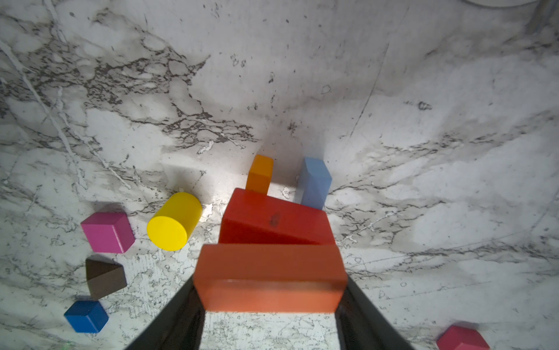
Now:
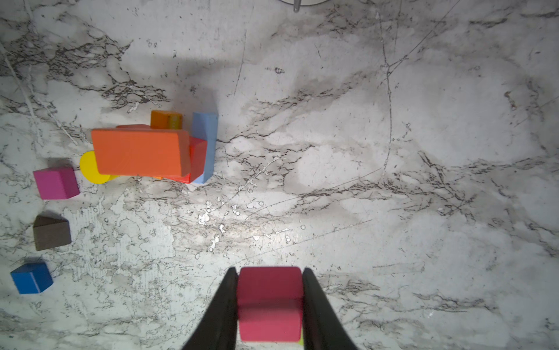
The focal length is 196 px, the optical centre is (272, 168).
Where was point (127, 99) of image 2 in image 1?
[198, 137]
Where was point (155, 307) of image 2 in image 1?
[219, 343]
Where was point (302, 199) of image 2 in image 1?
[411, 257]
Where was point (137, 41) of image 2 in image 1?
[216, 57]
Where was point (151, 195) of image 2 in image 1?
hidden
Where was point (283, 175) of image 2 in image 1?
[394, 232]
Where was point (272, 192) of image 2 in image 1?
[374, 249]
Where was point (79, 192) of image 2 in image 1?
[134, 238]
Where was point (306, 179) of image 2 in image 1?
[422, 238]
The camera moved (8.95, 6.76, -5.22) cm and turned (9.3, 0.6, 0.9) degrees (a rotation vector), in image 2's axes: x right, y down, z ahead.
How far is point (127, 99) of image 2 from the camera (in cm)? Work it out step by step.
Same point in image 1: (198, 137)
Lens distortion: small
Without the rotation = (198, 137) rotated by (-9.3, -0.6, -0.9) degrees = (196, 170)
Parallax in y = 170 - 99 = 71 px
Pixels from centre = 170 - 168 = 2 px
Depth = (focal length × move down - pixels from centre × move ahead) / parallax = (196 × 6.76 - 2 × (-5.22)) / 71 = (1324.96 - (-10.44)) / 71 = 1335.4 / 71 = 18.8 cm
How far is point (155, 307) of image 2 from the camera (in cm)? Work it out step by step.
Same point in image 1: (219, 343)
Lens distortion: small, but non-square pixels can throw off triangulation
Depth ≈ 25.6 cm
